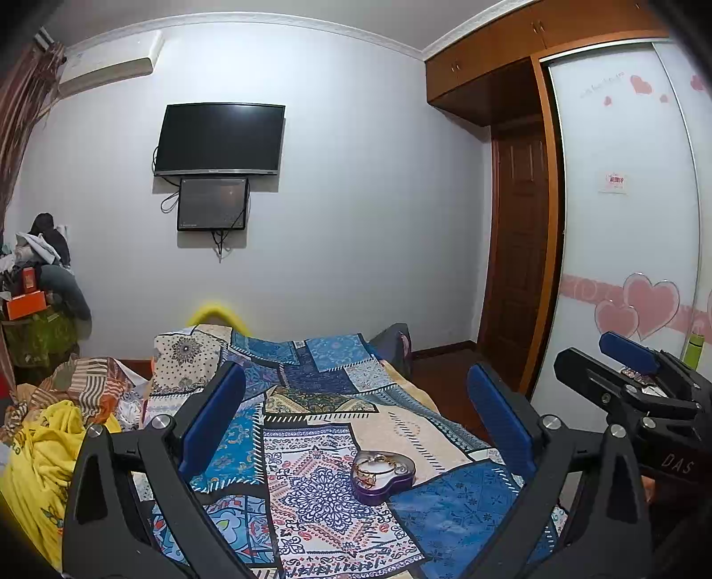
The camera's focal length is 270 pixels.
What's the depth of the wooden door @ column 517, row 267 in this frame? about 1.85 m
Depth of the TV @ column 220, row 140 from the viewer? about 1.20 m
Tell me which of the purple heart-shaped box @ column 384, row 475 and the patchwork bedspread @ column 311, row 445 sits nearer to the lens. the purple heart-shaped box
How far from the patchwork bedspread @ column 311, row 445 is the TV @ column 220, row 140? about 1.49 m
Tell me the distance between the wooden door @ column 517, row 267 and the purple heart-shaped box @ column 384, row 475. about 1.97 m
